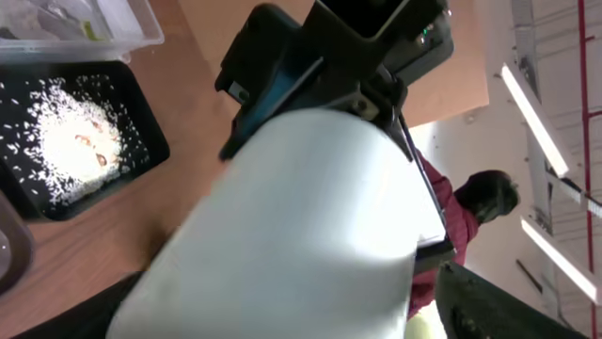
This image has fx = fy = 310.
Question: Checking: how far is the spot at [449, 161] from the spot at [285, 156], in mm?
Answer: approximately 3529 mm

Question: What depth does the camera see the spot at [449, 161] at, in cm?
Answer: approximately 325.4 cm

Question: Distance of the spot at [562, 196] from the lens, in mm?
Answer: approximately 3096 mm

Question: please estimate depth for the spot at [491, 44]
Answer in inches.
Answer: approximately 110.8 in

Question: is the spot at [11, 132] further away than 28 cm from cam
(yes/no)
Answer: yes

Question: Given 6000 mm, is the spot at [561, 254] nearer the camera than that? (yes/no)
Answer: yes

